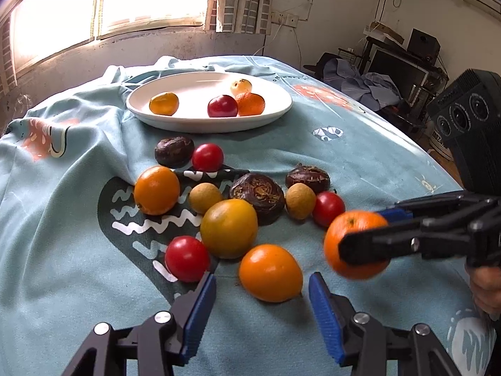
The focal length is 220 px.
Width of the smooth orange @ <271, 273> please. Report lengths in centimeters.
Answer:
Approx. 4 centimeters.
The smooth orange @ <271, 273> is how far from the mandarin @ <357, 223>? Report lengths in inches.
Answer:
Approx. 2 inches.
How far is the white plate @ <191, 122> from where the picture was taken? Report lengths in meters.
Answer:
Approx. 0.21 meters.
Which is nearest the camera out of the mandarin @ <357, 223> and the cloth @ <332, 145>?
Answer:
The mandarin.
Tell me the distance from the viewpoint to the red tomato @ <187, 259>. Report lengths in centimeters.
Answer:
Approx. 12 centimeters.
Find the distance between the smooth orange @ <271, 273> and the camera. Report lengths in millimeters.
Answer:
Approx. 118 millimeters.
